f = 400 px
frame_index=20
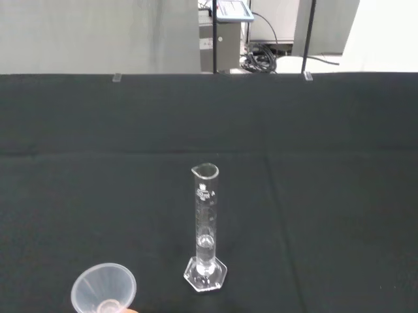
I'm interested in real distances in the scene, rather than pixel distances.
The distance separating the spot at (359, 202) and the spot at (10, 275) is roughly 558 mm.
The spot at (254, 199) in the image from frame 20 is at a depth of 688 mm.
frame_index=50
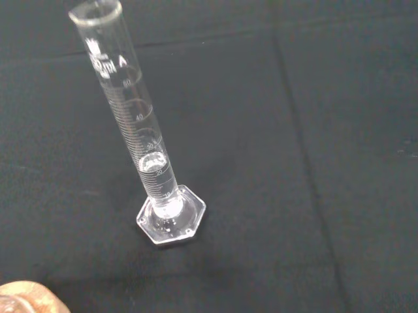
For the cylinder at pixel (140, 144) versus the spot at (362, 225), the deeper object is the spot at (362, 225).
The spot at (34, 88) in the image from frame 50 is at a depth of 521 mm.
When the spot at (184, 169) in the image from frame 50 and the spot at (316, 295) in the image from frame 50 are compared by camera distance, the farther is the spot at (184, 169) in the image from frame 50.
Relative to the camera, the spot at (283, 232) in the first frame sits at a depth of 633 mm.
